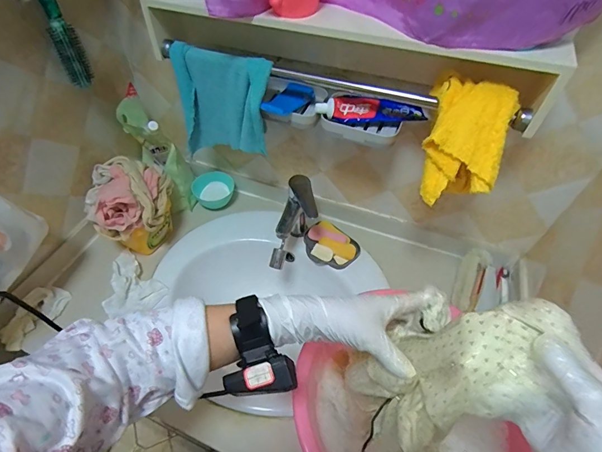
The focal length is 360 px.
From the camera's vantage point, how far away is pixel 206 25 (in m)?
0.675

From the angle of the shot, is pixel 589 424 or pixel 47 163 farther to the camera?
pixel 47 163

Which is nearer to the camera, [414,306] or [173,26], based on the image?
[414,306]

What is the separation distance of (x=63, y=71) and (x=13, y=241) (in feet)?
0.989

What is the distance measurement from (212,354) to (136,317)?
0.084 metres

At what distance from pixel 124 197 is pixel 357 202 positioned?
49.0cm

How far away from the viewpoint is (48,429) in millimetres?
246

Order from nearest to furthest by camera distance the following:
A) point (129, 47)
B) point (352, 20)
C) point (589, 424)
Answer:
point (589, 424)
point (352, 20)
point (129, 47)

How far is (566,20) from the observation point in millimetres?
414

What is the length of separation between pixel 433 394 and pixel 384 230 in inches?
22.04

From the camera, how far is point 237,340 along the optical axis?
1.157 ft

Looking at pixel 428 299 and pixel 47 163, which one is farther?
pixel 47 163

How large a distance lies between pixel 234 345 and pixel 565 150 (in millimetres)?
582

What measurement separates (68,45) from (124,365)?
0.531 meters

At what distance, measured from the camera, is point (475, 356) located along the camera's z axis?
0.950 ft

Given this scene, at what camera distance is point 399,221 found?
821 mm

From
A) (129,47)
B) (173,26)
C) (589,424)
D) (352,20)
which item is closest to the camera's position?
(589,424)

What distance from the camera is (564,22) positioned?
1.361 feet

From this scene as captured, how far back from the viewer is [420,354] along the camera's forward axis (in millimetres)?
356

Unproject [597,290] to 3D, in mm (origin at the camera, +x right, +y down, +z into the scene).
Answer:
(397, 87, 514)

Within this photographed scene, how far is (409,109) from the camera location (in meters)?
0.596

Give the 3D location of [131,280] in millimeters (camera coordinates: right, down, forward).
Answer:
(-346, 112, 713)

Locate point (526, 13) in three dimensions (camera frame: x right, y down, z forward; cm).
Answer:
(24.0, -22.7, 40.5)
